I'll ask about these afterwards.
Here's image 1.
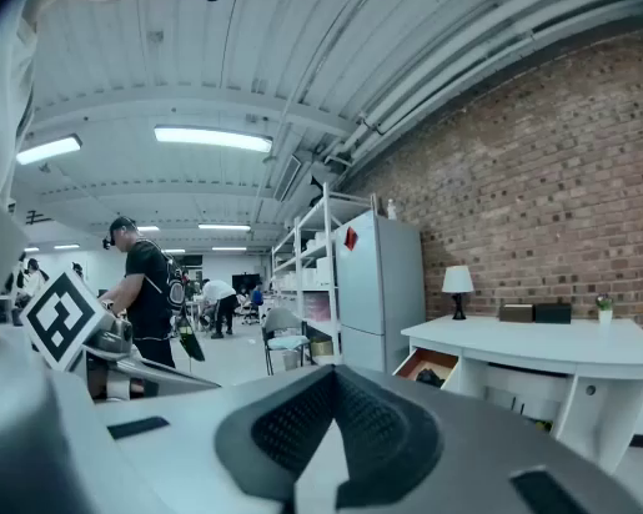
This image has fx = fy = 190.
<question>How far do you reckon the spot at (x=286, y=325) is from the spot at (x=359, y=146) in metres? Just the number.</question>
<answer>2.21</answer>
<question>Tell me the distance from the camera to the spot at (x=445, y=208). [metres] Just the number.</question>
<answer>1.33</answer>
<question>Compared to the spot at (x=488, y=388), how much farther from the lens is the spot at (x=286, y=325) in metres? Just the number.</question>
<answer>1.31</answer>
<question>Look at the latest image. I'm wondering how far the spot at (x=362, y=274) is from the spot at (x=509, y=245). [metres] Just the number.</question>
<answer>1.03</answer>
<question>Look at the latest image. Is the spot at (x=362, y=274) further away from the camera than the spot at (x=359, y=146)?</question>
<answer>no</answer>
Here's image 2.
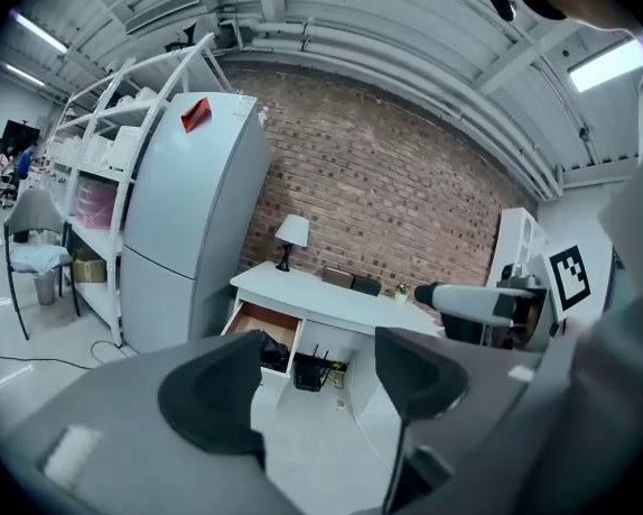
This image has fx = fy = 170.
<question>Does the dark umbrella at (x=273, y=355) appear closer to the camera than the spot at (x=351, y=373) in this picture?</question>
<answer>yes</answer>
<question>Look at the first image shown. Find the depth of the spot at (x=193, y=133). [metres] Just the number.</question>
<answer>1.50</answer>
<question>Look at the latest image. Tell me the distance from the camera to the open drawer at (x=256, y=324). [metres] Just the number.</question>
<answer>0.78</answer>
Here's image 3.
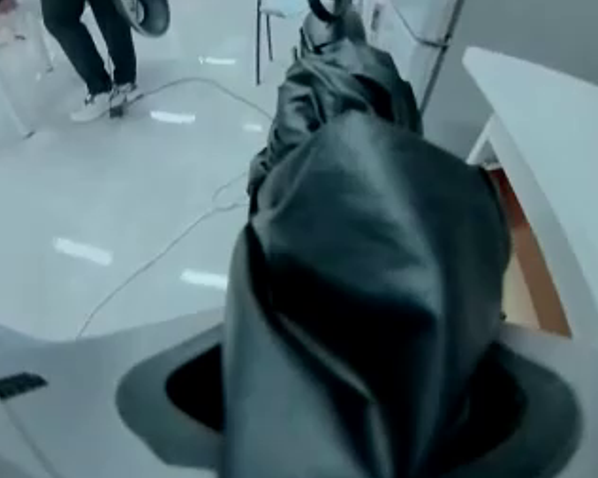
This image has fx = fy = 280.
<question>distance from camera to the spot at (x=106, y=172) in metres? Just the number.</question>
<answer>1.11</answer>
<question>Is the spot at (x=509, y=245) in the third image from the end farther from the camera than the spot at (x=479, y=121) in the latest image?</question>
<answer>yes</answer>
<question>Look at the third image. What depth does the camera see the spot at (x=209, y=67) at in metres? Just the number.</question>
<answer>1.56</answer>
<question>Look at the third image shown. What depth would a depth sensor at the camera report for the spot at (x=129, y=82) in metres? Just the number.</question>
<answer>1.29</answer>
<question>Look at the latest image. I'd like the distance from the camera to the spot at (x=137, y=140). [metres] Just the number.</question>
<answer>1.21</answer>
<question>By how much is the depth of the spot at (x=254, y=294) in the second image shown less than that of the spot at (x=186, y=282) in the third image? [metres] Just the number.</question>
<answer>0.21</answer>
